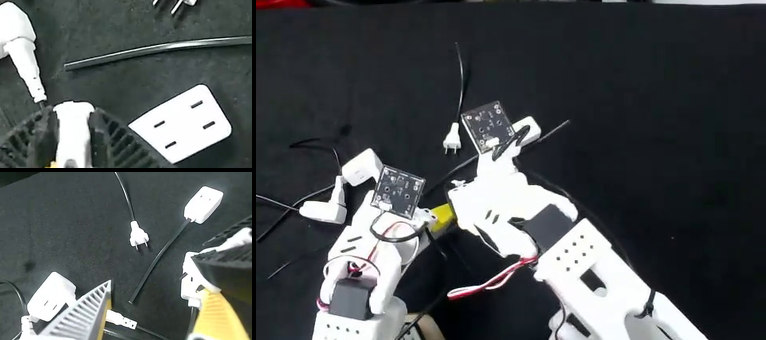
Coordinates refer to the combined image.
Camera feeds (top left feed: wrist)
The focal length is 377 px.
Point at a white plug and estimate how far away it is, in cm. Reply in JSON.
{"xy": [72, 144], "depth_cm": 12.0}
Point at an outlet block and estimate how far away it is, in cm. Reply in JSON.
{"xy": [183, 119], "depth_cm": 19.1}
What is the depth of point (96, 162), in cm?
12.0
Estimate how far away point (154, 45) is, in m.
0.226
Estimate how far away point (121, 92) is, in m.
0.224
